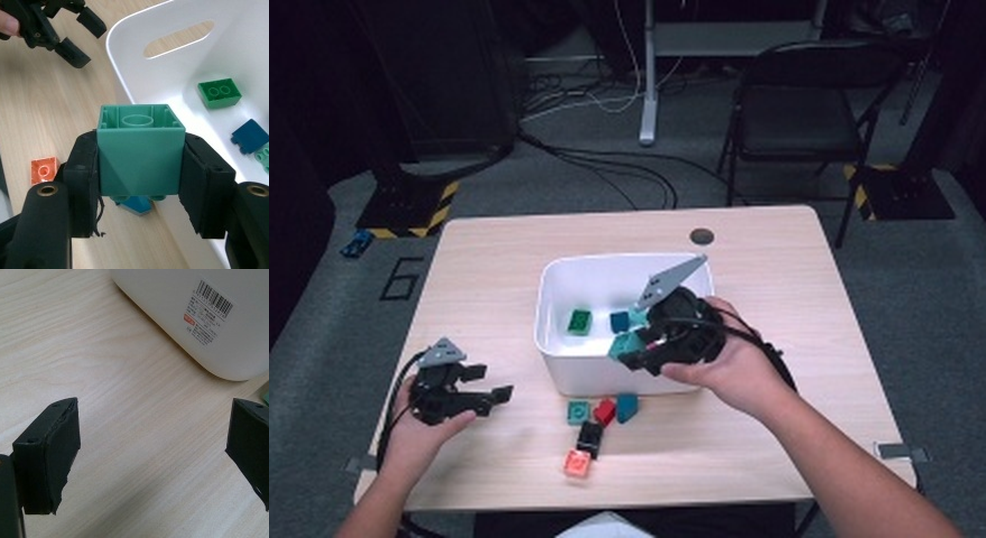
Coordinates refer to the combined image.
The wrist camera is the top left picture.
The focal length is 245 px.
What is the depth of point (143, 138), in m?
0.089
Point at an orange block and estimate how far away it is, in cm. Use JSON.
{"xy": [44, 169], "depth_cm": 29.2}
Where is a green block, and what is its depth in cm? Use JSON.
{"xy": [219, 92], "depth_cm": 31.6}
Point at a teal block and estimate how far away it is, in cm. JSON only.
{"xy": [140, 147], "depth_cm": 9.0}
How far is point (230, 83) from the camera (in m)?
0.316
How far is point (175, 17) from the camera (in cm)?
23.0
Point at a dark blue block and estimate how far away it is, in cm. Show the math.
Pixel: (250, 136)
Opposite edges: (240, 126), (257, 148)
Span in the image = √((257 − 240)² + (148 − 126)²) = 28 px
Actual span ≈ 3.2 cm
Distance from the camera = focal length × actual span ÷ span in the image = 245 × 3.2 ÷ 28 = 28.0 cm
